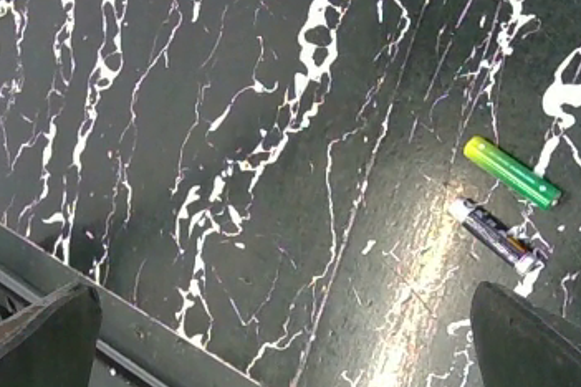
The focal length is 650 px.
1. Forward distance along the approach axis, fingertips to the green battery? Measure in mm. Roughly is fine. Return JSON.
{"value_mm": 109}
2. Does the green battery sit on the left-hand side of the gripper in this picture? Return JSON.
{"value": false}
